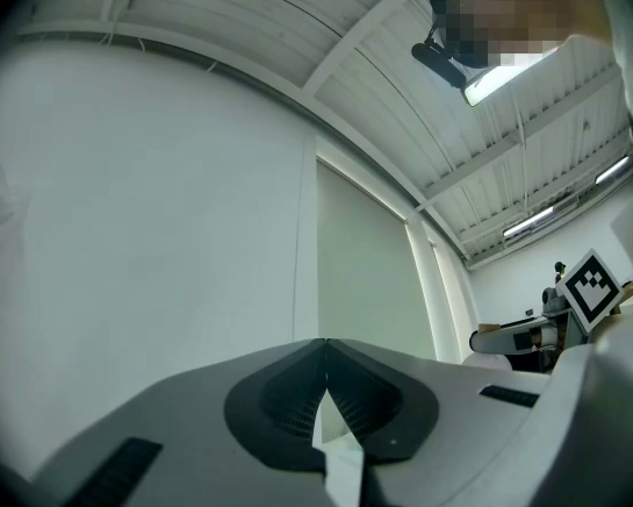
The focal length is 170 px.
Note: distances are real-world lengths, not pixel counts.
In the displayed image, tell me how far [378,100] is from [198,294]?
187.2 centimetres

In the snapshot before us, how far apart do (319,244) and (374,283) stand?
1.653 feet

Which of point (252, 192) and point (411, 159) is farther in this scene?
point (411, 159)

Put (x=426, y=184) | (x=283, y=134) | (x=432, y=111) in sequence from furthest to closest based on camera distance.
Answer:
(x=426, y=184), (x=432, y=111), (x=283, y=134)

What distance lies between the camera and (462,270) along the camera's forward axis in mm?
3301

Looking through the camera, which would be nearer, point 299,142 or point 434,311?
point 299,142

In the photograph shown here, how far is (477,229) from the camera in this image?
2.816 metres

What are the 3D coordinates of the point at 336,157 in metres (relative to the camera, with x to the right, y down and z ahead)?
(0.162, -0.842, 1.413)

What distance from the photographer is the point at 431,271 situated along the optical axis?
5.867 ft

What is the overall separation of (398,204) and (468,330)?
2.046 m

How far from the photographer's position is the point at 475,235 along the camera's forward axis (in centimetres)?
284.8

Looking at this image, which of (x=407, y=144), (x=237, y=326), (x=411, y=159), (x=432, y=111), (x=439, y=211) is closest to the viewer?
(x=237, y=326)

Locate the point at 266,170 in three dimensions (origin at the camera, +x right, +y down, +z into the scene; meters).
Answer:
(-0.227, -0.370, 0.733)

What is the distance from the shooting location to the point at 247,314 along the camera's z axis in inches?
17.79

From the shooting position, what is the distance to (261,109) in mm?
945

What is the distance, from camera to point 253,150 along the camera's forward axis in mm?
739

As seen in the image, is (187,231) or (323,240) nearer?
(187,231)

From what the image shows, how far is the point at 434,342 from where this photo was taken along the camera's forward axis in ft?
4.681

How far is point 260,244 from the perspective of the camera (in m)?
0.567

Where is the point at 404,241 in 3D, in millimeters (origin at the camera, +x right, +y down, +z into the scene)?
(1046, -146, 1922)

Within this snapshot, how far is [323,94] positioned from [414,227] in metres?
1.869

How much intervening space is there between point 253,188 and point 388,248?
130.6 cm

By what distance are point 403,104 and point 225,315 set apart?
6.578 feet
